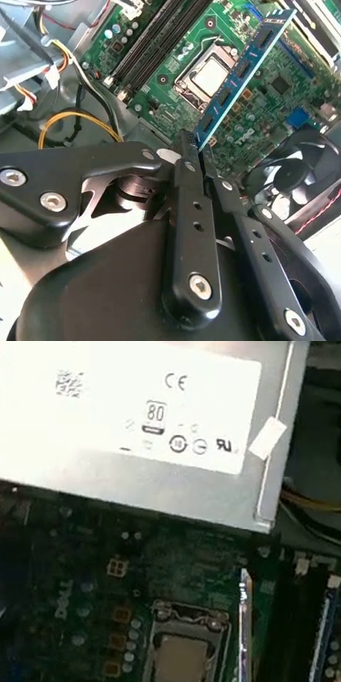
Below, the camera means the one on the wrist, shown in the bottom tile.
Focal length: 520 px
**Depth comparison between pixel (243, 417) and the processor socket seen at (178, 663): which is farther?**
the processor socket seen at (178, 663)

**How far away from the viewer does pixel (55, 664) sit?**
34.4 cm

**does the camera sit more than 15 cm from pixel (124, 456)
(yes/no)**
yes

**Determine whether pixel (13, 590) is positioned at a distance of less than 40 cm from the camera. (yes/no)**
yes

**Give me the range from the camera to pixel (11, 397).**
20.1 cm

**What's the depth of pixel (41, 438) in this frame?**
20.0 cm

